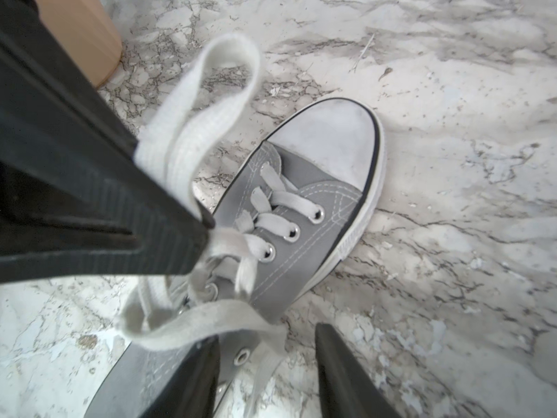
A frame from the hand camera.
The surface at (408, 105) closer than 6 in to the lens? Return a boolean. false
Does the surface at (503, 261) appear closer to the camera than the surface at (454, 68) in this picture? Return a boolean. true
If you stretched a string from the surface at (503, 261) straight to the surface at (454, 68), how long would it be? approx. 5.5 in
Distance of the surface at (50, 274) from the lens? approx. 2.3 in
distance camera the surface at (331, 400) approx. 3.2 in
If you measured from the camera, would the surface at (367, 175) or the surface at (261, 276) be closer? the surface at (261, 276)
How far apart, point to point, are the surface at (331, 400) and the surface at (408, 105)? approx. 7.5 in
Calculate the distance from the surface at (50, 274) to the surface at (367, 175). approx. 5.5 in
